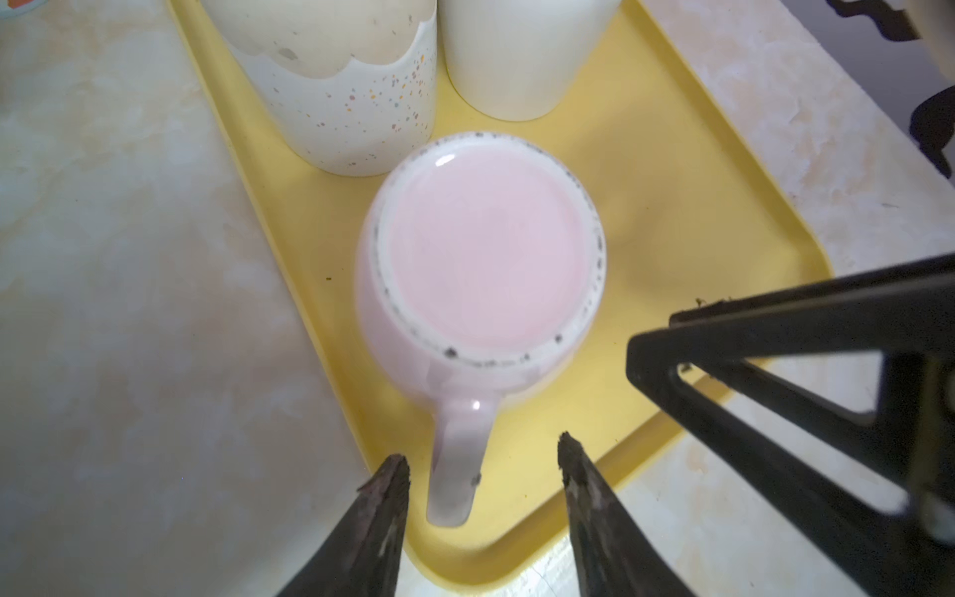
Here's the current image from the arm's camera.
lateral offset of the yellow tray near <672, 180> from the gripper fingers? [inches] Answer in JSON. Count right as positive.

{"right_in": 4.7}

In the wrist-mounted camera's picture, how far above or below the tool's aim does the yellow tray near <672, 180> appear? [inches] Answer in JSON. Count up as positive.

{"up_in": 1.9}

Advance the TCP 9.5 inches along its approach direction: would it remain short of the yellow tray near <672, 180>? Answer in JSON.

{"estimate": false}

